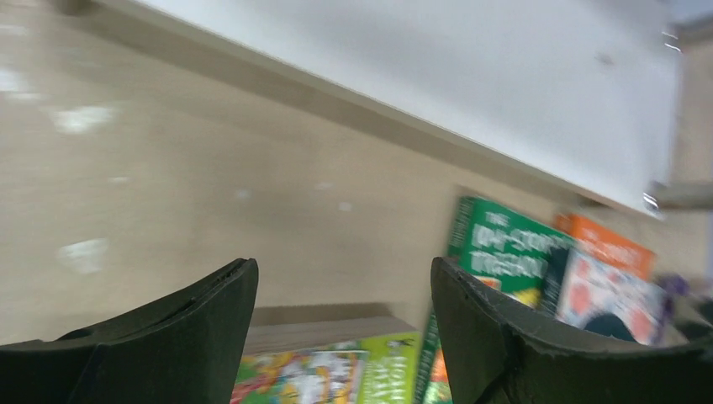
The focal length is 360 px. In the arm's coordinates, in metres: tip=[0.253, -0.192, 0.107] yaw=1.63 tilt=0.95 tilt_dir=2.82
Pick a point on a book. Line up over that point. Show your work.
Book: pixel (602, 243)
Where the gripper would land: (280, 247)
Error right in the image ≈ 0.323 m
Error up in the image ≈ -0.006 m
Image right, in the arm's axes = (cos(yaw), sin(yaw)) = (cos(1.63), sin(1.63)) = (-0.059, 0.998)
Image up, in the arm's axes = (-sin(yaw), cos(yaw)) = (-0.998, -0.059)
Move = error right · image right + error up · image up = 0.323 · (-0.059, 0.998) + (-0.006) · (-0.998, -0.059) = (-0.013, 0.323) m
Goal = tip + move = (0.253, -0.192) + (-0.013, 0.323) = (0.240, 0.131) m
Length of the move = √((-0.013)² + 0.323²) = 0.323 m
Lined up to begin with (within 0.02 m)? 0.323 ≥ 0.02, so no
